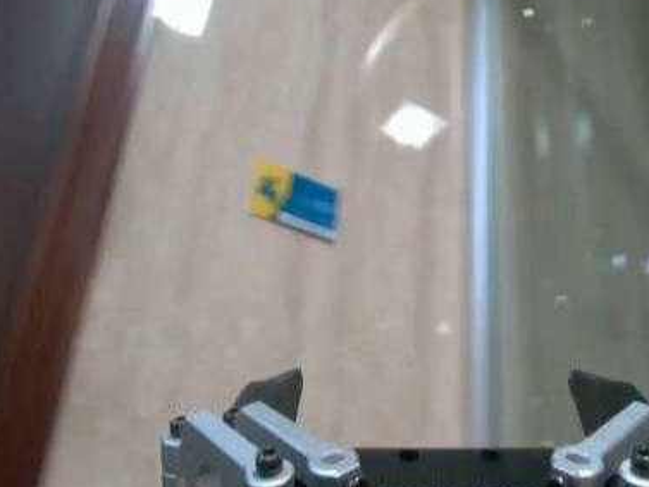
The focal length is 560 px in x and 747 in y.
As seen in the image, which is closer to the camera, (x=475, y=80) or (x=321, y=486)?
(x=321, y=486)

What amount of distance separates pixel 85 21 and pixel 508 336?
2.180 feet

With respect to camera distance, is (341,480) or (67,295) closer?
(341,480)

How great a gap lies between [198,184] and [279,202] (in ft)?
0.333

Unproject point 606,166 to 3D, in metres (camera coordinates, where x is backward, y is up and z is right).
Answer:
(-0.779, 0.086, 0.419)

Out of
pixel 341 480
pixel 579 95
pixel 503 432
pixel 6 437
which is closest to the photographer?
pixel 341 480

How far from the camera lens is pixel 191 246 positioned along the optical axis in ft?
2.251

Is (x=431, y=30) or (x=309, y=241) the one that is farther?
(x=431, y=30)

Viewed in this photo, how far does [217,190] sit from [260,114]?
0.346ft

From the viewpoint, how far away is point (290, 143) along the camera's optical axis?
774 mm

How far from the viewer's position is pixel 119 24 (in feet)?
2.337

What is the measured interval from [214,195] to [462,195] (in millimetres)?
387

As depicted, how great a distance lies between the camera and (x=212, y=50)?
0.764 metres

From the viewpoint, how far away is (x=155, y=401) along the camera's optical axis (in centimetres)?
62.5

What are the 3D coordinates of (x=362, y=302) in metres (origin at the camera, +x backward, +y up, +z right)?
(-0.753, -0.058, 0.052)

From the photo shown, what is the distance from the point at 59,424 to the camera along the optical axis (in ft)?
1.897

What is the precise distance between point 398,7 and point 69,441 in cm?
66.0

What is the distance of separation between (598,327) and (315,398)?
358 mm

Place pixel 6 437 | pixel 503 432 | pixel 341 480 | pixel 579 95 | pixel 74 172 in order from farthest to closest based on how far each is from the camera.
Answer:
pixel 579 95 > pixel 503 432 > pixel 74 172 > pixel 6 437 > pixel 341 480

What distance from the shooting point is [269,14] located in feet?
2.668

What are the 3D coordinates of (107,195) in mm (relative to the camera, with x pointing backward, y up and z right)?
(-646, 41, -232)

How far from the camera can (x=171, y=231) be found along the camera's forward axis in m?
0.681

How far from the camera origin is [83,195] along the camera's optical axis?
0.640 meters
